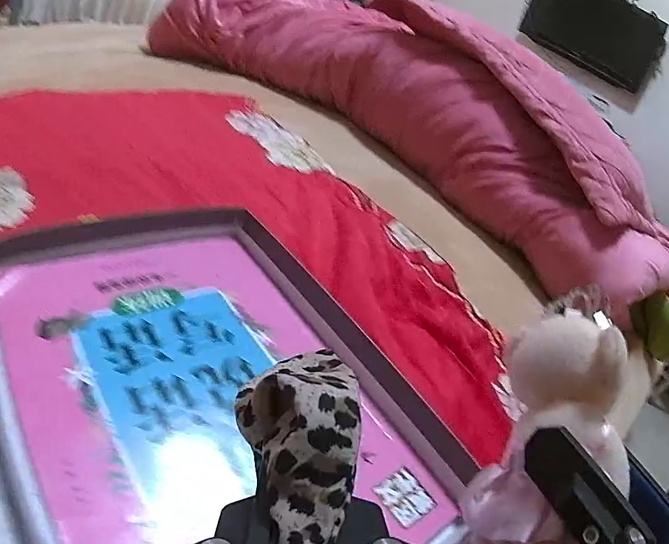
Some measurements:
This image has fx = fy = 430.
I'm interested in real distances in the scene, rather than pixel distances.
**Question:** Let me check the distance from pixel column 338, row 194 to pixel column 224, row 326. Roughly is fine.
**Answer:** around 11 inches

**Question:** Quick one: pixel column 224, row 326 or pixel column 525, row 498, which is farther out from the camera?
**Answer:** pixel column 224, row 326

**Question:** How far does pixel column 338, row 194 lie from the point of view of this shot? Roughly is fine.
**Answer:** around 21 inches

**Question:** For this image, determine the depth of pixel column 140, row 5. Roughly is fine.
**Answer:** around 83 inches

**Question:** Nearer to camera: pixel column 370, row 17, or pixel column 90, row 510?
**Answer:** pixel column 90, row 510

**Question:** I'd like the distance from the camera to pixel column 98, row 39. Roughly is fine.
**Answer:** around 40 inches

